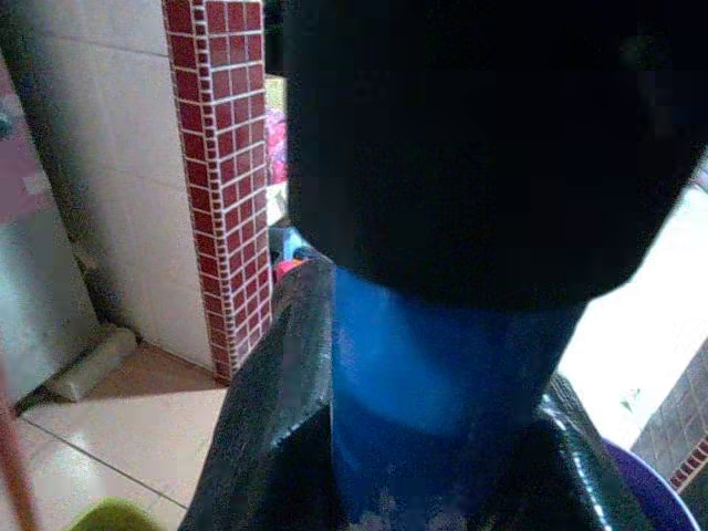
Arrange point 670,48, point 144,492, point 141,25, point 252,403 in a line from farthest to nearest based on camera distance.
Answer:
point 144,492, point 141,25, point 252,403, point 670,48

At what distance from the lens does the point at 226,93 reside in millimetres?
793

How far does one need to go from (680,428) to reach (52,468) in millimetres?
1200

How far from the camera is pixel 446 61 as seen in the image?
0.040m

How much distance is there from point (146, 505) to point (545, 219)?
3.464 ft

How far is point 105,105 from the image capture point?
0.883m

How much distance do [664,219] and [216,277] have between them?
3.167 ft

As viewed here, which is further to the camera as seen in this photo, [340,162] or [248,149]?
[248,149]

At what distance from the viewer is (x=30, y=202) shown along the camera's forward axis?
874mm

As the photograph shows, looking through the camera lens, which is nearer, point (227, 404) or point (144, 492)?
point (227, 404)

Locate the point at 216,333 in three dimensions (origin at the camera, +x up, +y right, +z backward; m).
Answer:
(-0.175, -0.322, -1.054)

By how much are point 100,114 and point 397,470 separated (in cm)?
103.7

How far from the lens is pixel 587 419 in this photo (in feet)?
0.221

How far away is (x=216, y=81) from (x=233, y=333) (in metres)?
0.549

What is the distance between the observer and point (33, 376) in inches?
38.45

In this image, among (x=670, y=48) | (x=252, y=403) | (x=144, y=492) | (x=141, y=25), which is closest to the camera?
(x=670, y=48)

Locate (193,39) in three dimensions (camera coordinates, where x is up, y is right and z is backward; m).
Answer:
(0.346, -0.254, -0.710)

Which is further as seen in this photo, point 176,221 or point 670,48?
point 176,221

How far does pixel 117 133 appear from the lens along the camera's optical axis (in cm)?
90.3

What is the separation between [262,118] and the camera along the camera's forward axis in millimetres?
916

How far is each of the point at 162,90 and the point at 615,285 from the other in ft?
2.905

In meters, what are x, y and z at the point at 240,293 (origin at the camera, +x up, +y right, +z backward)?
(-0.079, -0.257, -1.023)

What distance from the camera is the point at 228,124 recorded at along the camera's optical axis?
82.3cm
